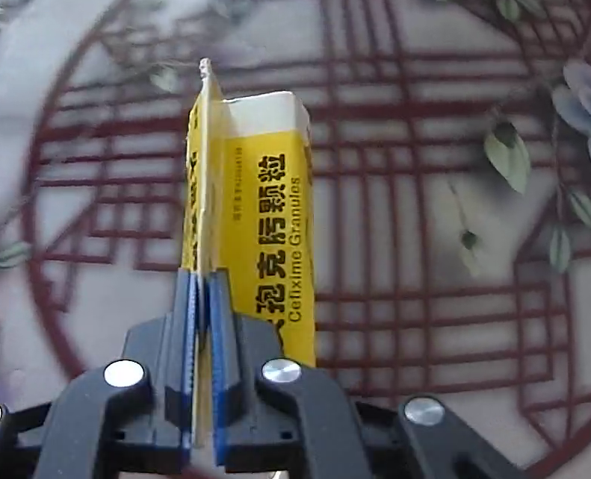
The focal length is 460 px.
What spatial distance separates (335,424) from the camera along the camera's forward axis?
74mm

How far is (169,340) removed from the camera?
9.4 cm

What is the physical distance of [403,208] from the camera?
22.8 cm

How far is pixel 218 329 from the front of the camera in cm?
10.0

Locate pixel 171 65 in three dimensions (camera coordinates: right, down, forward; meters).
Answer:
(-0.079, -0.113, 0.274)

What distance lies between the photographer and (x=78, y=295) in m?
0.23

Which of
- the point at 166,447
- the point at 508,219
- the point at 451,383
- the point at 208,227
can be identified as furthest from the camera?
the point at 508,219

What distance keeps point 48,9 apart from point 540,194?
395mm

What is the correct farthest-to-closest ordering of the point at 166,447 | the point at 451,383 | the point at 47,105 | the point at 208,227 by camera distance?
the point at 47,105 → the point at 451,383 → the point at 208,227 → the point at 166,447

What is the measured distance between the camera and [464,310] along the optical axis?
8.23 inches

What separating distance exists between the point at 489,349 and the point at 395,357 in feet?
0.15

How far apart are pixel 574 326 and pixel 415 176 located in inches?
4.60

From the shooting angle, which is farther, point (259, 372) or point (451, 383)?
point (451, 383)

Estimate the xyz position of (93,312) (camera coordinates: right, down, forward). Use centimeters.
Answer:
(-10.5, 4.2, 22.7)

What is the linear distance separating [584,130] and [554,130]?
2.2 cm

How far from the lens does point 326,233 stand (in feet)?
0.75

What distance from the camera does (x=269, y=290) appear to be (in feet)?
0.47

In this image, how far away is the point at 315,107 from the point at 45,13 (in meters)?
0.26

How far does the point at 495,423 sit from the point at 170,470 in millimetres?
171

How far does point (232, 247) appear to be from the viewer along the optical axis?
0.482ft

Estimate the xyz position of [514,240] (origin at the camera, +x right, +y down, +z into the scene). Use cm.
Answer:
(11.2, 0.4, 21.6)

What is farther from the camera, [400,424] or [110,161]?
[110,161]

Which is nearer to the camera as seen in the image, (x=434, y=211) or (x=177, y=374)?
(x=177, y=374)
